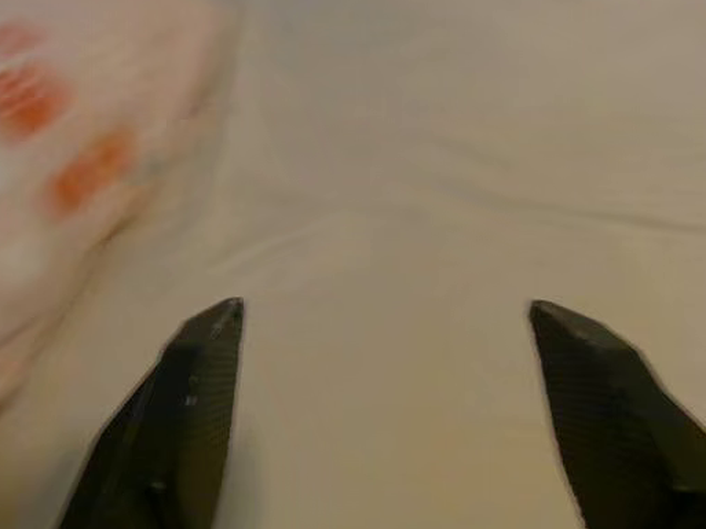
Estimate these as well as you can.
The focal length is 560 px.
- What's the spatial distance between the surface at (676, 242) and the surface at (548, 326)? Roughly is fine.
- 13 in.
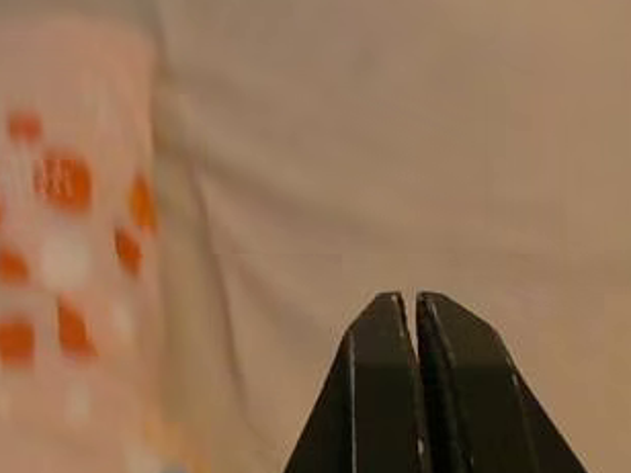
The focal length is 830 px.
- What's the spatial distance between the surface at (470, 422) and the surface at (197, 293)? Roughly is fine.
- 17 in.
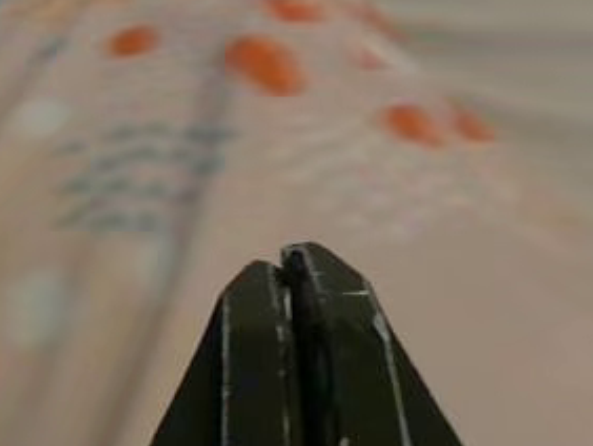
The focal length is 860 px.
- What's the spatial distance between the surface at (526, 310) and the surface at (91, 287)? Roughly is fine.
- 5 in.
